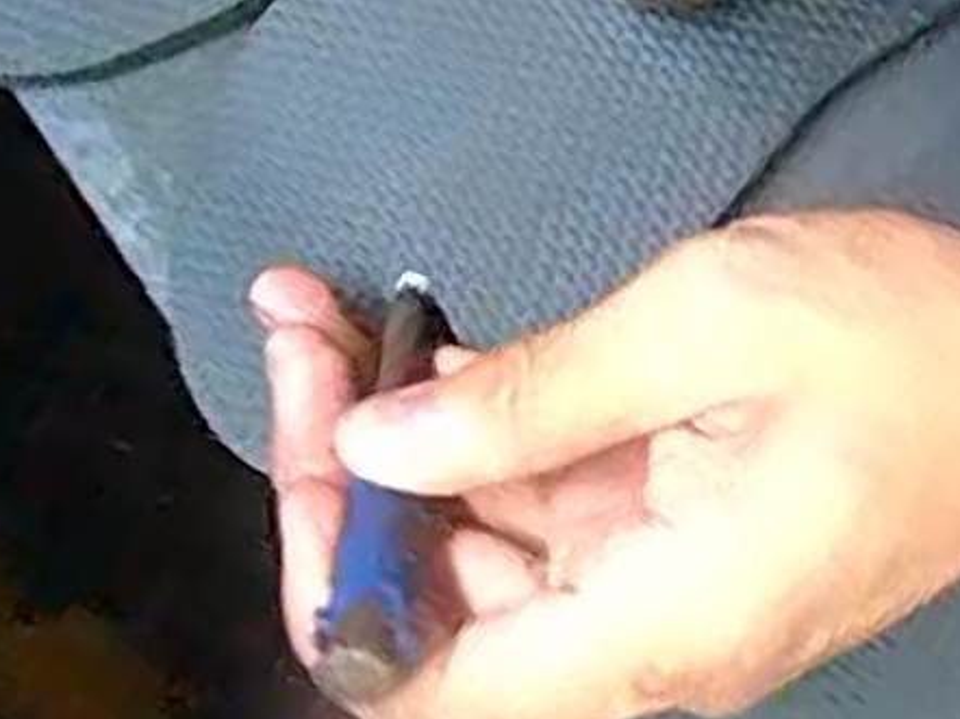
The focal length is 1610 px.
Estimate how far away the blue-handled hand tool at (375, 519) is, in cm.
27.6
